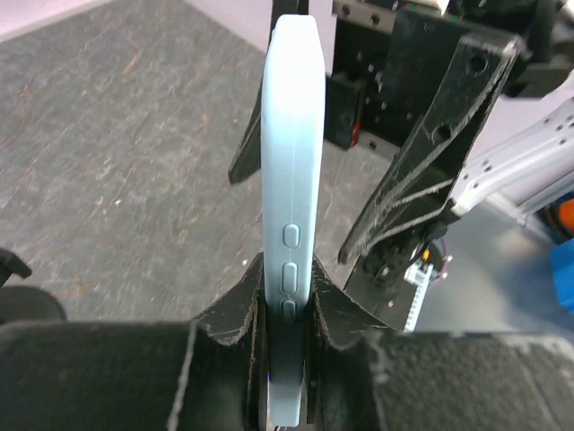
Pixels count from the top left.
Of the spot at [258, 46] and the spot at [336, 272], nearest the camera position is the spot at [336, 272].
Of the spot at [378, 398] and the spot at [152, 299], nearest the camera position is the spot at [378, 398].
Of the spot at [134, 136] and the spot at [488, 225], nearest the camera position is the spot at [134, 136].
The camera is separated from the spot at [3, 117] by 51.7 centimeters.
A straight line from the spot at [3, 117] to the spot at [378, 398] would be 67.3 centimeters long.
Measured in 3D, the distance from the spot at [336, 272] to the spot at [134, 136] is 39.8 centimeters.
